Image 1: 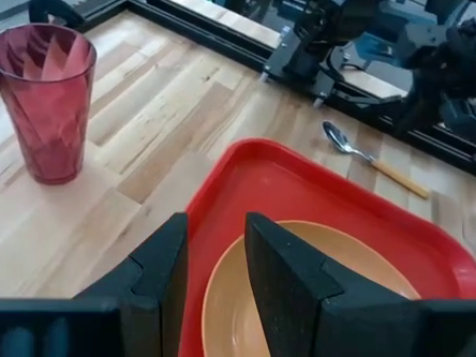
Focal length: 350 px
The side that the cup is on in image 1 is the left.
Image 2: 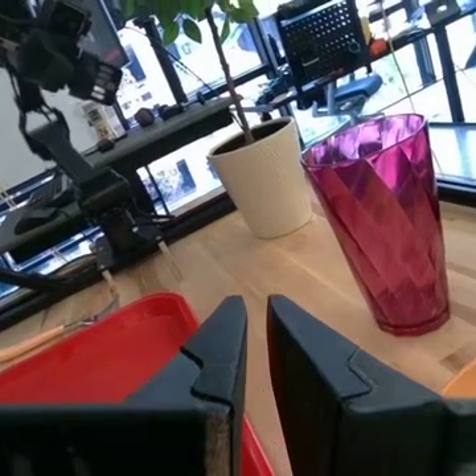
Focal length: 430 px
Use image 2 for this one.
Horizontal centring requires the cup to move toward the left.
